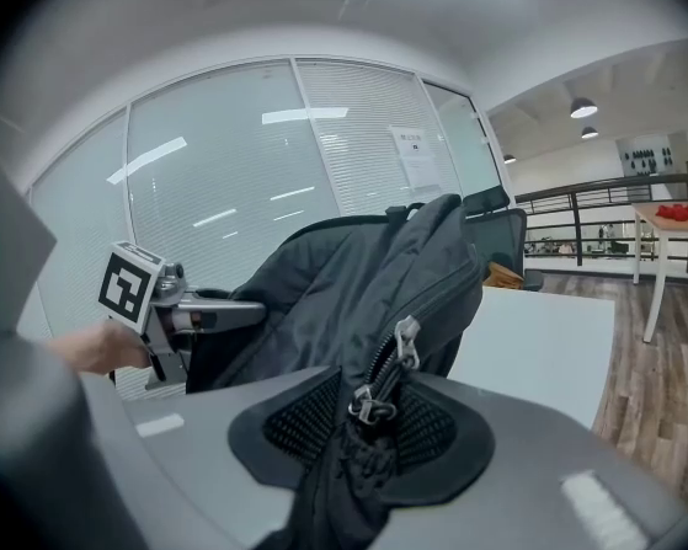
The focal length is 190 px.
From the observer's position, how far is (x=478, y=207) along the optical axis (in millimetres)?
1069

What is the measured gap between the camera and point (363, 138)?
101.1 centimetres

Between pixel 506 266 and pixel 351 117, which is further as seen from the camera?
pixel 351 117

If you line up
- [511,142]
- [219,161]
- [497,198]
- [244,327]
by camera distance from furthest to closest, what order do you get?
[511,142]
[497,198]
[219,161]
[244,327]

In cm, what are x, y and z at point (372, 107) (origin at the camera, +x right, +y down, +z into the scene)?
(16.7, -115.4, 101.5)

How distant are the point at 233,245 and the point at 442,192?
1.423m

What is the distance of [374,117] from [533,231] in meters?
2.604

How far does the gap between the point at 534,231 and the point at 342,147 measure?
2805 mm

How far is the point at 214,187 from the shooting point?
789 millimetres

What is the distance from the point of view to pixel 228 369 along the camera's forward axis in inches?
7.46

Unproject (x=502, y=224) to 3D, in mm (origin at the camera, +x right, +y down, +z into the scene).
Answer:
(978, -322, 897)

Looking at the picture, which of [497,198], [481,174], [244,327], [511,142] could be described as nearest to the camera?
[244,327]

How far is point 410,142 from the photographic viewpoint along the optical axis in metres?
1.105

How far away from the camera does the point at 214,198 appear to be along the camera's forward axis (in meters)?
0.795

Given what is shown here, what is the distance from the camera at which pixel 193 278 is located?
2.579ft

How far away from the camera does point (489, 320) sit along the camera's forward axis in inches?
14.86

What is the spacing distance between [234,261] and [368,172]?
893 mm

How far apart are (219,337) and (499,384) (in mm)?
409

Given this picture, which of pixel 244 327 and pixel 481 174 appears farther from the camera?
pixel 481 174

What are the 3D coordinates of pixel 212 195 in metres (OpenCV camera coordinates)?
(-0.656, -0.391, 0.789)

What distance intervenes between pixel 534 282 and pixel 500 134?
18.505 ft

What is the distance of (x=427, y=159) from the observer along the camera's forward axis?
1.160 meters

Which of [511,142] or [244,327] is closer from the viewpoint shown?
[244,327]
